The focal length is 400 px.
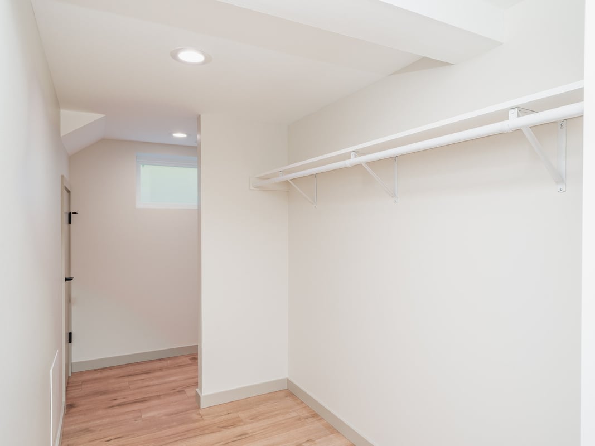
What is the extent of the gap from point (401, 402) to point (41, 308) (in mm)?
1970

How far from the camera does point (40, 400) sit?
1834 mm

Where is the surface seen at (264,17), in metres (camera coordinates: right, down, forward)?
(-0.14, -0.88, 1.70)

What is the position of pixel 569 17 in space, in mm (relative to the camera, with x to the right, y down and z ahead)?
(1010, -764, 1481)

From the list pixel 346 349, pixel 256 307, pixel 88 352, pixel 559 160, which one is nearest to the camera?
pixel 559 160

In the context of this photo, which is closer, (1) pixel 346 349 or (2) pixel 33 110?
(2) pixel 33 110

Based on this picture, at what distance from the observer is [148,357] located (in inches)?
171

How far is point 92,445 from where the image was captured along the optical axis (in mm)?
2646

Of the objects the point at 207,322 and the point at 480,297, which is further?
the point at 207,322

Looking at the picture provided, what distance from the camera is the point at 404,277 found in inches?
89.1

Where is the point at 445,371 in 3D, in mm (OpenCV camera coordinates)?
(748, 749, 2009)

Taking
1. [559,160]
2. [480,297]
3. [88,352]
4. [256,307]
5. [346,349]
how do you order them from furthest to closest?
[88,352] > [256,307] > [346,349] > [480,297] > [559,160]

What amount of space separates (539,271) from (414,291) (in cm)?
72

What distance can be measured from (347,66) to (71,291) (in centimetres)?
347

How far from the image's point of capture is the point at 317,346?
317 centimetres

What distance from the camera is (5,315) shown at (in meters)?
1.18

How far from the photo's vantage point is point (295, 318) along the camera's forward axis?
3.48 meters

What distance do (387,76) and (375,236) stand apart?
974 millimetres

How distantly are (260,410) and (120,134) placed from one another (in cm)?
287

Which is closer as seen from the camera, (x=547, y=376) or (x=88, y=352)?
(x=547, y=376)

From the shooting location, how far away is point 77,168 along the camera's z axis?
13.2ft

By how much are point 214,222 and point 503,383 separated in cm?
232

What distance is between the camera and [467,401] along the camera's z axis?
1.89m
